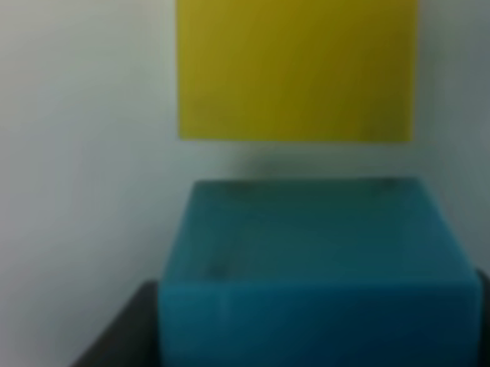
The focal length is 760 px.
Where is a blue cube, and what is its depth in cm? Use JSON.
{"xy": [315, 302], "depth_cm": 10.8}
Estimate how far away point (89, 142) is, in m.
0.163
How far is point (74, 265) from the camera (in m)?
0.169
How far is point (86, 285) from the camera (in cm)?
17.0
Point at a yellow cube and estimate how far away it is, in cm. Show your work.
Pixel: (296, 19)
Opposite edges: (175, 18), (416, 23)
Apparent size = sqrt((416 - 175)^2 + (23 - 18)^2) = 241 px
True size: about 4.0 cm
Depth = focal length * true size / apparent size = 760 * 4.0 / 241 = 12.6 cm
